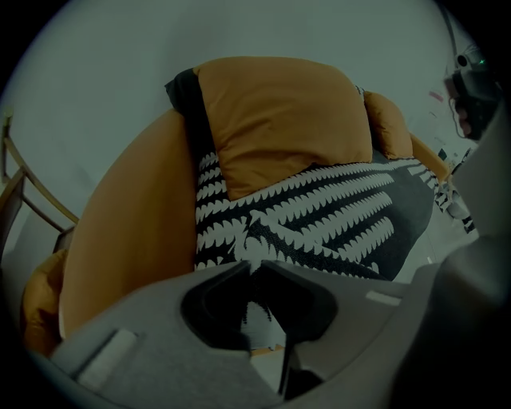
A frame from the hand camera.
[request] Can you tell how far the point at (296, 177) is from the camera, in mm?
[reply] 287 millimetres
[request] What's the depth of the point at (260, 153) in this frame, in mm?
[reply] 232 millimetres
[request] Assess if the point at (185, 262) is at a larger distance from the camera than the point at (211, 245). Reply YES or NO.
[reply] NO
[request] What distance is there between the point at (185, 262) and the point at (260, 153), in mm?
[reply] 234 millimetres
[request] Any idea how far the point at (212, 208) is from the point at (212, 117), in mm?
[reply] 206 millimetres
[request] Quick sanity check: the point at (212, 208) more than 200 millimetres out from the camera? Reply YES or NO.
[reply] YES
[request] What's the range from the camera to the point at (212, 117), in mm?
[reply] 230 millimetres
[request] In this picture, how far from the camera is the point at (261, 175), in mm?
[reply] 248 millimetres
